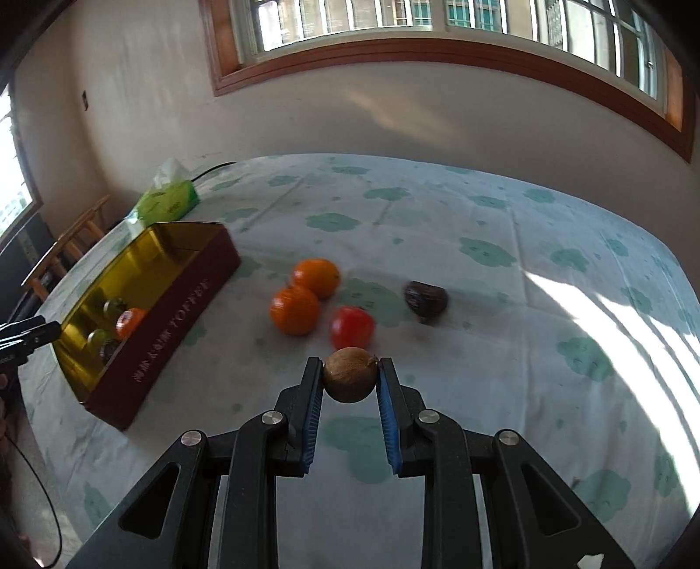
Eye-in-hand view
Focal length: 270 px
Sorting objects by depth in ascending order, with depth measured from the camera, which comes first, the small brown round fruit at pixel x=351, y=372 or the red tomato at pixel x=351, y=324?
the small brown round fruit
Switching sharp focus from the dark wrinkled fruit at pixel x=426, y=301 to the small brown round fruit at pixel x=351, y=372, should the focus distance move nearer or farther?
nearer
